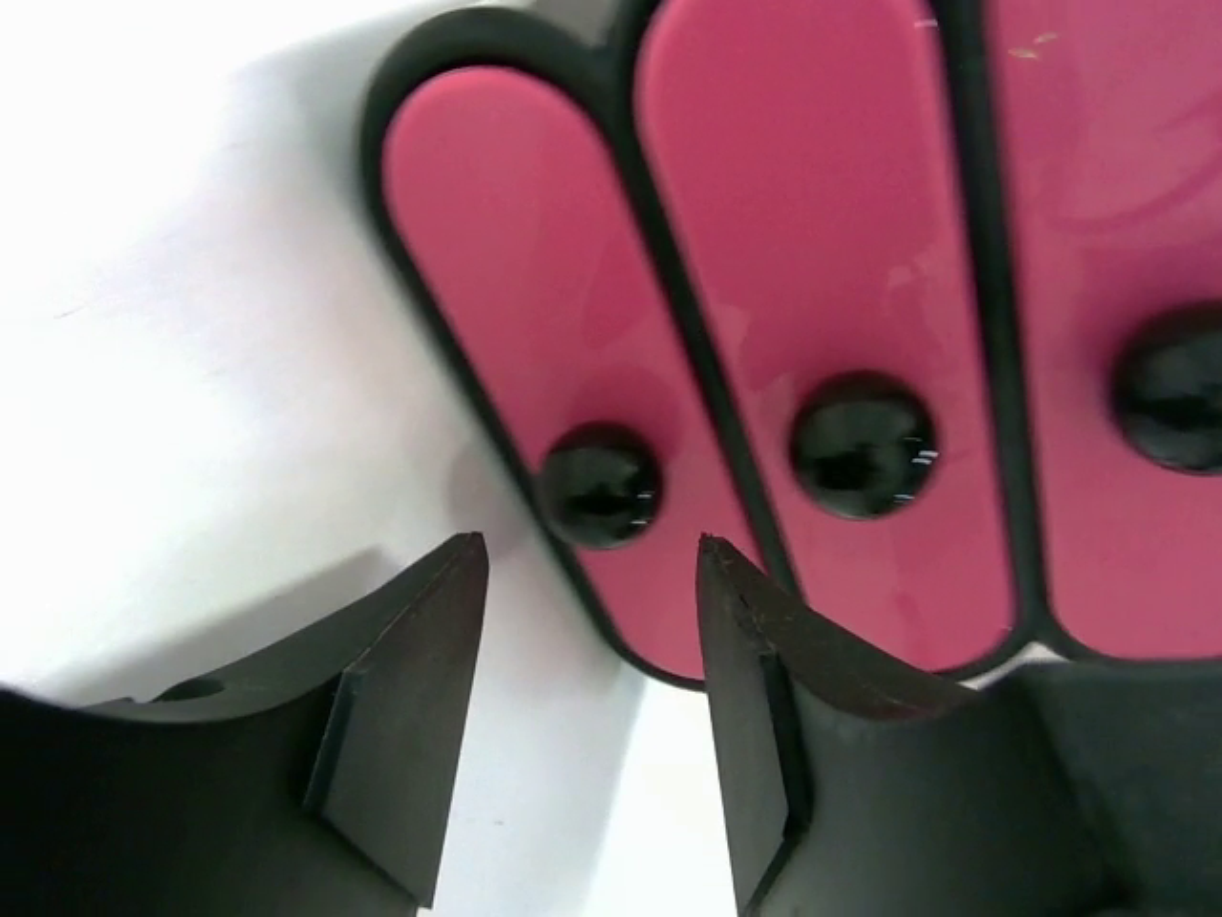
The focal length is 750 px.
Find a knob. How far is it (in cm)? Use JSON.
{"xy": [863, 444], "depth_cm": 14.2}
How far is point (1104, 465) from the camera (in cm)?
14.5
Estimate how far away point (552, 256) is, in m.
0.155
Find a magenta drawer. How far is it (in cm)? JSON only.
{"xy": [795, 123], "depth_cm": 12.4}
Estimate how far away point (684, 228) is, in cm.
14.0
